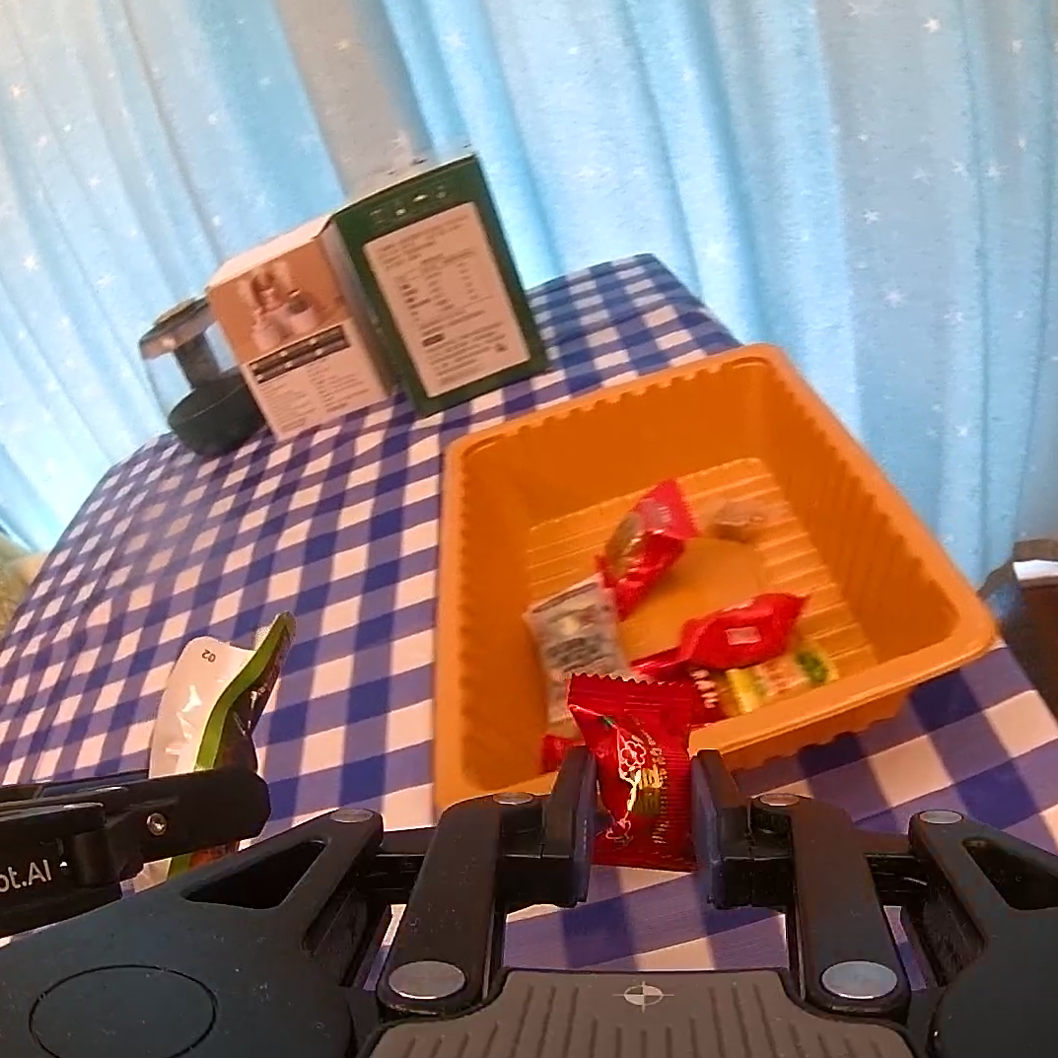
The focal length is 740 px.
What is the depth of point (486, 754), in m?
0.286
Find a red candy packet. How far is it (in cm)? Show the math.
Location: (734, 636)
Edge pixels: (679, 655), (797, 616)
Size in the image = √((797 − 679)² + (655 − 616)²) = 124 px
True size ≈ 5.6 cm
Distance = focal length × true size / size in the image = 740 × 5.6 / 124 = 33.4 cm
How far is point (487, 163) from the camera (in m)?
0.793
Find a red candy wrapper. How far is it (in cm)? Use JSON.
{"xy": [635, 729], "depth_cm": 14.3}
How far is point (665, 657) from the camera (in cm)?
34.7
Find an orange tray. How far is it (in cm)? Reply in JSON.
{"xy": [536, 489], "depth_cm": 45.6}
